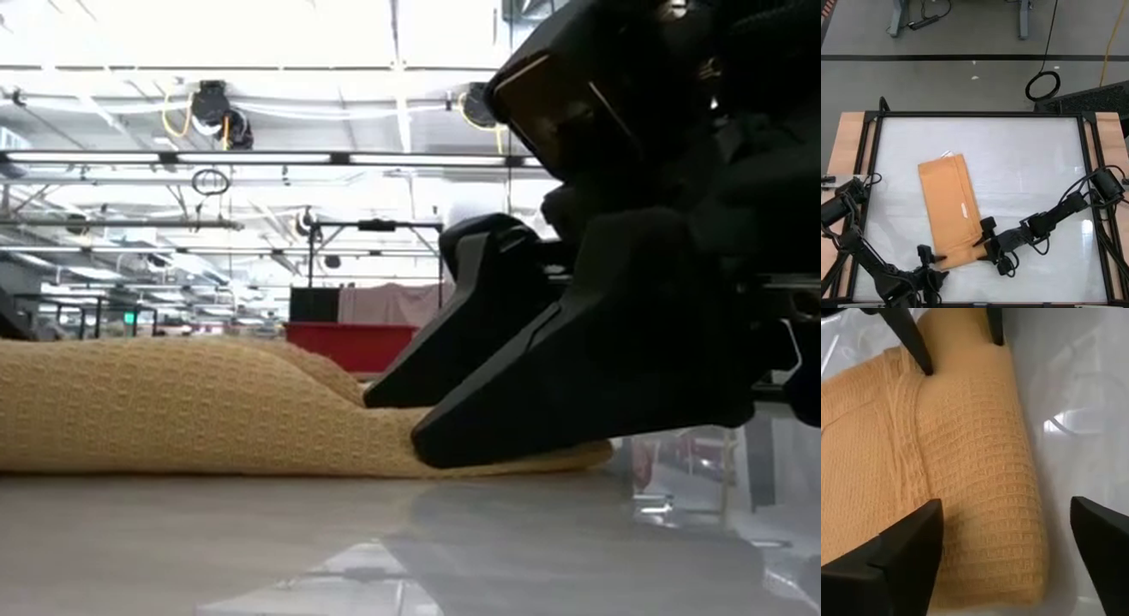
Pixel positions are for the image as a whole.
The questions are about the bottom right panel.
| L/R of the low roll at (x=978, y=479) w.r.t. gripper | Left. |
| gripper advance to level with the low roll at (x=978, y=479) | 17 millimeters. |
